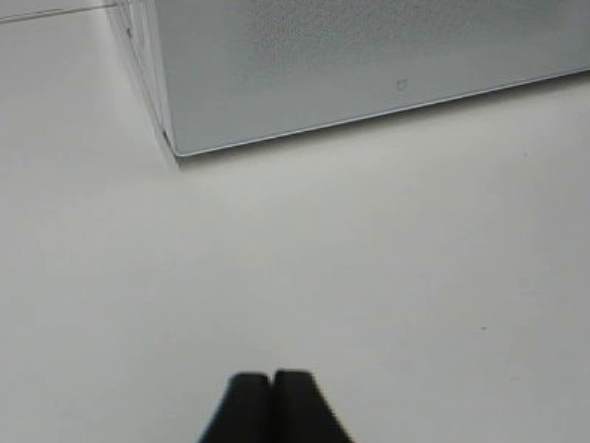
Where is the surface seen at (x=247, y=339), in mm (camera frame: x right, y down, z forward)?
(-29, 71, 437)

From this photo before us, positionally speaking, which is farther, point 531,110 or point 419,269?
point 531,110

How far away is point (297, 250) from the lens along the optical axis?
0.486m

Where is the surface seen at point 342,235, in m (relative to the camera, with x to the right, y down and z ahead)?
(0.032, 0.010, 0.493)

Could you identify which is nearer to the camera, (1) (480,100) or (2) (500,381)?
(2) (500,381)

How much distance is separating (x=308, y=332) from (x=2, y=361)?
7.11 inches

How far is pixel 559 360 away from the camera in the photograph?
0.429 metres

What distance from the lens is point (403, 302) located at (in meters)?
0.455

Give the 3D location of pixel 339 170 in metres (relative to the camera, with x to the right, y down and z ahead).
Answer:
(0.033, -0.038, 0.539)

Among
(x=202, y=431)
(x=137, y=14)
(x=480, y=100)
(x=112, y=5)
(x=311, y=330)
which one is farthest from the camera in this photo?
(x=112, y=5)

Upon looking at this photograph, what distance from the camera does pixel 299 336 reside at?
17.27 inches

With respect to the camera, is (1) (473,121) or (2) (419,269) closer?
(2) (419,269)

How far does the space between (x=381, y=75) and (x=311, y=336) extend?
0.652ft

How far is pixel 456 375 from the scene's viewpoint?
0.422 metres

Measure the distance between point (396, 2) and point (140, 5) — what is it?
0.538ft

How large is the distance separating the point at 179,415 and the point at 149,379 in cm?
3.0

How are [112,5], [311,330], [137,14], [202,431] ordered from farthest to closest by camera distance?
[112,5] > [137,14] > [311,330] > [202,431]

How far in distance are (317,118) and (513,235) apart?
0.519 ft

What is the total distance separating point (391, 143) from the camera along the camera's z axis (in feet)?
1.837

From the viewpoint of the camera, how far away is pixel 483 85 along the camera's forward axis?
567mm

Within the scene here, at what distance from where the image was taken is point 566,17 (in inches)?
21.49

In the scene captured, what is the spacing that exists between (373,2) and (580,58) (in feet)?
0.663

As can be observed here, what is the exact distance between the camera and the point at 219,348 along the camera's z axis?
432 mm
